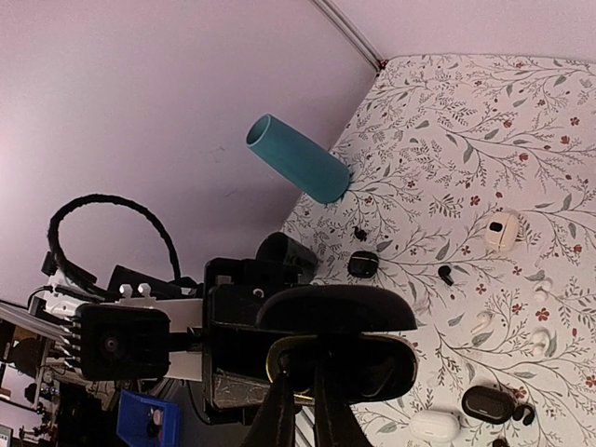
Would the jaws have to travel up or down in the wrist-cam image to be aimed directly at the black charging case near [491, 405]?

For the fingers to point right at the black charging case near [491, 405], the wrist-cam view says move down.

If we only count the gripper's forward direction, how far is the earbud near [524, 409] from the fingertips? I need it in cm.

Counting only the direction the gripper points, the earbud near [524, 409] is ahead of the jaw tips by 7.5 cm.

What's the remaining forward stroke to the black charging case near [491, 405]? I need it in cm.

The along-axis distance from the fingertips to the black charging case near [491, 405] works out to 9.5 cm.

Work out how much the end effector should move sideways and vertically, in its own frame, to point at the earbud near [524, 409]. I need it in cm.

The alignment correction needed for the earbud near [524, 409] in the gripper frame is 25.3 cm right and 21.1 cm down.

